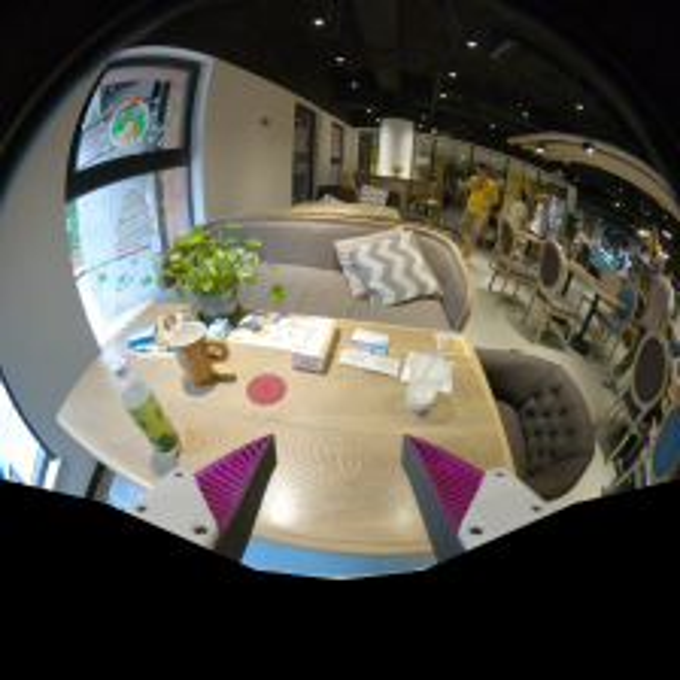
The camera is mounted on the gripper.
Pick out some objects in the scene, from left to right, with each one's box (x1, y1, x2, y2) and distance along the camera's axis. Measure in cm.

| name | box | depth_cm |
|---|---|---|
| green bottle | [112, 355, 182, 455] | 31.7 |
| green potted plant | [161, 225, 285, 322] | 62.3 |
| brown mug | [170, 322, 231, 386] | 54.7 |
| grey sofa | [237, 203, 474, 331] | 153.9 |
| red round coaster | [246, 373, 285, 404] | 56.1 |
| white box | [288, 316, 337, 373] | 63.8 |
| grey chevron pillow | [349, 231, 443, 307] | 133.2 |
| grey chevron pillow | [358, 185, 389, 206] | 360.4 |
| clear plastic cup | [407, 352, 452, 413] | 49.9 |
| yellow card | [434, 334, 471, 358] | 73.9 |
| wooden chair | [489, 216, 537, 301] | 236.6 |
| wooden chair | [522, 237, 580, 343] | 168.1 |

